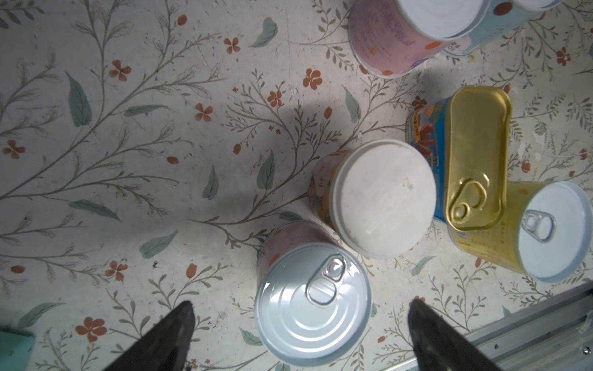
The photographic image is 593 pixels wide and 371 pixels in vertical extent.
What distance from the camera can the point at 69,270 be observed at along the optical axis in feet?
0.537

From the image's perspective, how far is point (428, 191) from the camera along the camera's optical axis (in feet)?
0.418

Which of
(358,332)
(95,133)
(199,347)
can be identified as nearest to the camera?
(358,332)

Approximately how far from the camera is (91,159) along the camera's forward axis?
162mm

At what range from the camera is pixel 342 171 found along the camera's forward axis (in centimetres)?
12.0

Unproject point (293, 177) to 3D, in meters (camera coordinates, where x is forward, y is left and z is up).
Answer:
(0.188, 0.002, 0.006)

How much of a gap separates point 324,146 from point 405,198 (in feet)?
0.283

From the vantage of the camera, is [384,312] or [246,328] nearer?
[246,328]

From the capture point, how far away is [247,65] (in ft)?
0.578

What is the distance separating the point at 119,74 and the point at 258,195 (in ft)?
0.428

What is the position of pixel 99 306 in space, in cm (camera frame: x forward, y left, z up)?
(16.8, 15.2, -8.7)

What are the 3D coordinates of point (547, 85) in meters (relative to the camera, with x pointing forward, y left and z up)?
(0.227, -0.267, 0.099)

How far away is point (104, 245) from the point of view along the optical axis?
166 millimetres

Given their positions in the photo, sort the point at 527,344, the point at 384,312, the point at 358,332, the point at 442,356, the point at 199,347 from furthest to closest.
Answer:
the point at 527,344, the point at 384,312, the point at 199,347, the point at 358,332, the point at 442,356

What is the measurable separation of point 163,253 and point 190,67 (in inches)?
5.43

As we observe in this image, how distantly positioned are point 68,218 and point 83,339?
0.088 metres

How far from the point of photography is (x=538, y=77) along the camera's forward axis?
0.737ft

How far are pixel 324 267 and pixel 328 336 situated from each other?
0.043 meters

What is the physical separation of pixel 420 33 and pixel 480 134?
0.084 metres

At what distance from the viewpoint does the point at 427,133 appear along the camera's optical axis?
6.87 inches

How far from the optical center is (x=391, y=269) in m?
0.209

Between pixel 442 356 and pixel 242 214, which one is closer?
pixel 442 356

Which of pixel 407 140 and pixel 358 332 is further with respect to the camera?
pixel 407 140
